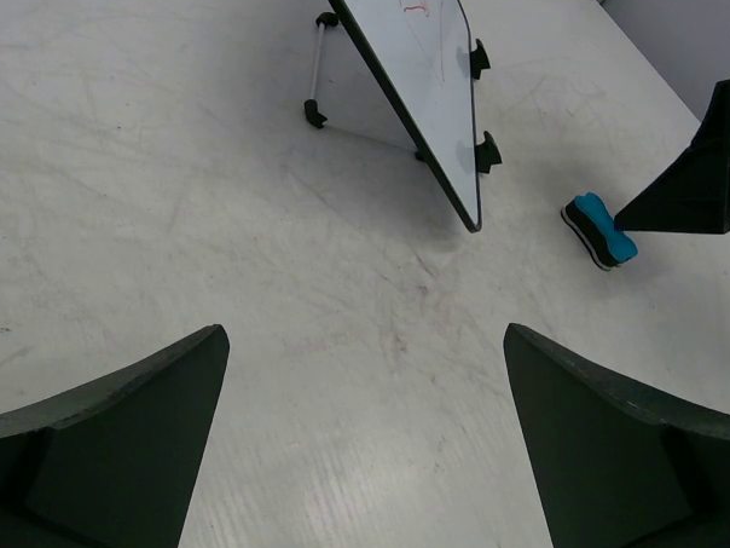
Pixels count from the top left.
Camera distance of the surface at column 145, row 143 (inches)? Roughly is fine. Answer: 12 inches
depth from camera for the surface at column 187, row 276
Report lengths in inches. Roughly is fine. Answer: 11 inches
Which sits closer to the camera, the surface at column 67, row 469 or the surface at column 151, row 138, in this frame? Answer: the surface at column 67, row 469
